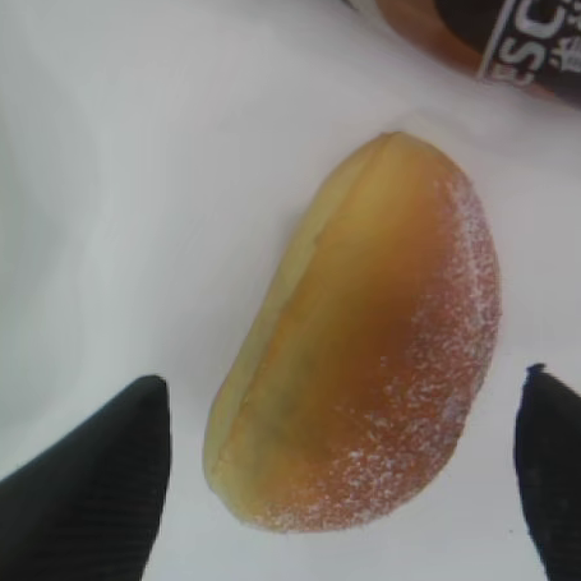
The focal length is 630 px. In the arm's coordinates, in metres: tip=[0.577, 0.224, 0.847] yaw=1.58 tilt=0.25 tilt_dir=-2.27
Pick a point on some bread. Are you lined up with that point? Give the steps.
Bread: at (362, 353)
Going straight down, the gripper lands at: (358, 375)
Error right in the picture ≈ 0.001 m
Error up in the picture ≈ 0.005 m
Picture right, in the arm's axes = (cos(yaw), sin(yaw)) = (cos(1.58), sin(1.58)) = (-0.009, 1.000)
Picture up, in the arm's axes = (-sin(yaw), cos(yaw)) = (-1.000, -0.009)
Move = error right × picture right + error up × picture up = 0.001 × (-0.009, 1.000) + 0.005 × (-1.000, -0.009) = (-0.005, 0.001) m
Target = tip + move = (0.577, 0.224) + (-0.005, 0.001) = (0.572, 0.225) m
Distance to move = √((-0.005)² + 0.001²) = 0.005 m
Lined up (within 0.02 m)? 0.005 < 0.02, so yes
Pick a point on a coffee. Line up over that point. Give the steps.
Coffee: at (559, 33)
Going straight down, the gripper lands at: (358, 375)
Error right in the picture ≈ 0.039 m
Error up in the picture ≈ 0.074 m
Picture right, in the arm's axes = (cos(yaw), sin(yaw)) = (cos(1.58), sin(1.58)) = (-0.009, 1.000)
Picture up, in the arm's axes = (-sin(yaw), cos(yaw)) = (-1.000, -0.009)
Move = error right × picture right + error up × picture up = 0.039 × (-0.009, 1.000) + 0.074 × (-1.000, -0.009) = (-0.074, 0.038) m
Target = tip + move = (0.577, 0.224) + (-0.074, 0.038) = (0.503, 0.262) m
Distance to move = √((-0.074)² + 0.038²) = 0.083 m
Lined up before moving (within 0.02 m)? 0.083 ≥ 0.02, so no
